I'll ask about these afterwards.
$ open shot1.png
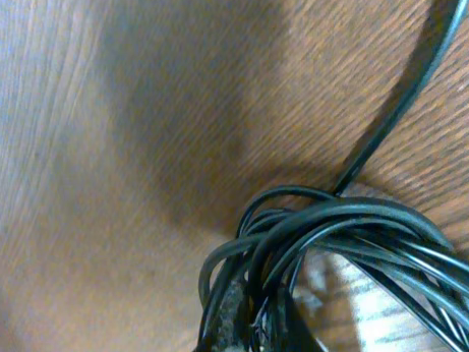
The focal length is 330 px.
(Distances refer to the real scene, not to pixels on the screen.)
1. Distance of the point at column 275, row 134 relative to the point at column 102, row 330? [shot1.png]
Roughly 23.6 centimeters in a straight line.
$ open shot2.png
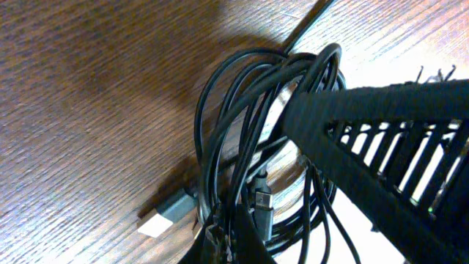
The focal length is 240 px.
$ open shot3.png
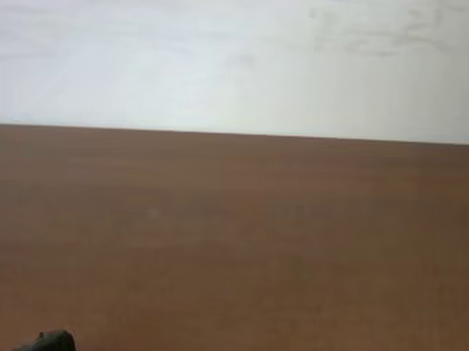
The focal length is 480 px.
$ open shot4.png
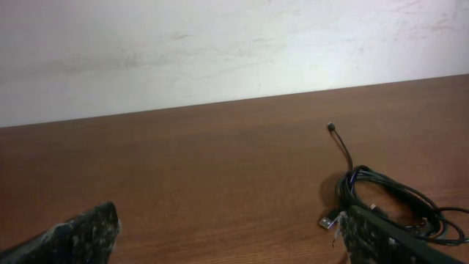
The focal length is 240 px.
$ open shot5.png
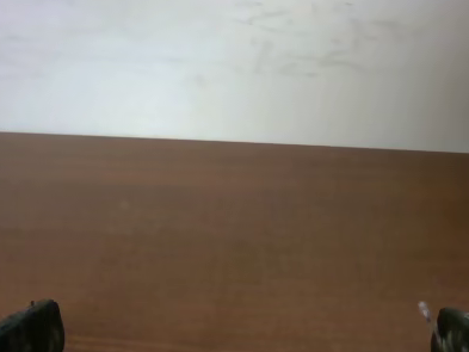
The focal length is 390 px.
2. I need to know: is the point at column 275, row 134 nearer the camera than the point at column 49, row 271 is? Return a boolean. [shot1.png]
true
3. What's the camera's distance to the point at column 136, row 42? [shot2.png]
The camera is 8.8 centimeters from the point at column 136, row 42.
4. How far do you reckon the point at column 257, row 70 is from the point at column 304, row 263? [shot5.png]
approx 32.5 centimeters
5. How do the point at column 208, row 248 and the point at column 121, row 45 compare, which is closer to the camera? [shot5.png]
Going with the point at column 208, row 248.
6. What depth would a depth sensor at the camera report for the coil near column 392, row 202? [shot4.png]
Roughly 30.4 centimeters from the viewpoint.
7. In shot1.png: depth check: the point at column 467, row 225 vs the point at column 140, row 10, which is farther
That would be the point at column 140, row 10.
